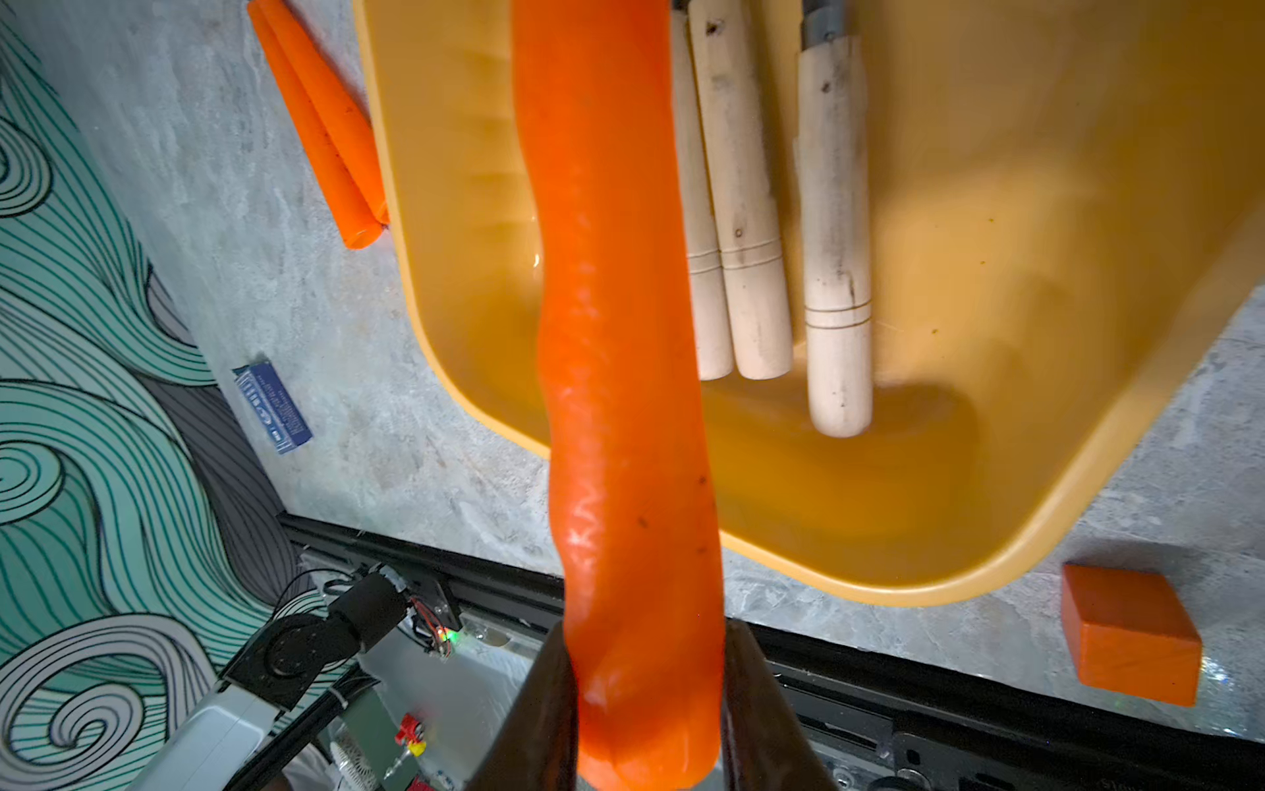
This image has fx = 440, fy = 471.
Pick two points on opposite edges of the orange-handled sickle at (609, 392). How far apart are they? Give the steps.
True size ≈ 2.5 cm
Opposite edges: (545, 399), (699, 384)
Apparent size = √((699 − 545)² + (399 − 384)²) = 155 px
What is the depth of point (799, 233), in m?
0.175
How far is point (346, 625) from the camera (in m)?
0.449
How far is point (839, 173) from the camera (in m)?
0.148
